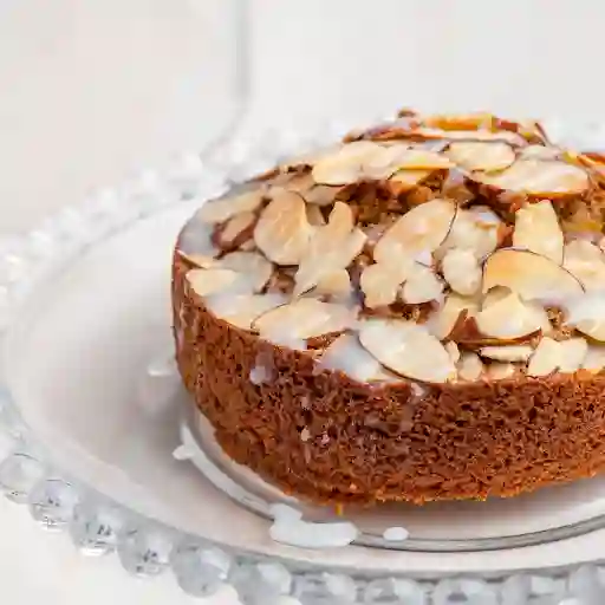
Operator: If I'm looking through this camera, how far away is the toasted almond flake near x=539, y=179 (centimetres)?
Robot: The picture puts the toasted almond flake near x=539, y=179 at a depth of 35.1 centimeters.
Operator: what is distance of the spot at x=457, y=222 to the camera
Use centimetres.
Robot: Along the camera's viewing axis, the spot at x=457, y=222 is 34.1 centimeters out.
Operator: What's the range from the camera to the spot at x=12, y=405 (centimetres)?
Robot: The distance from the camera to the spot at x=12, y=405 is 34.3 centimeters.
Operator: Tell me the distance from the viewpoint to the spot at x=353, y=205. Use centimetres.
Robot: The distance between the lens and the spot at x=353, y=205 is 35.1 centimeters.
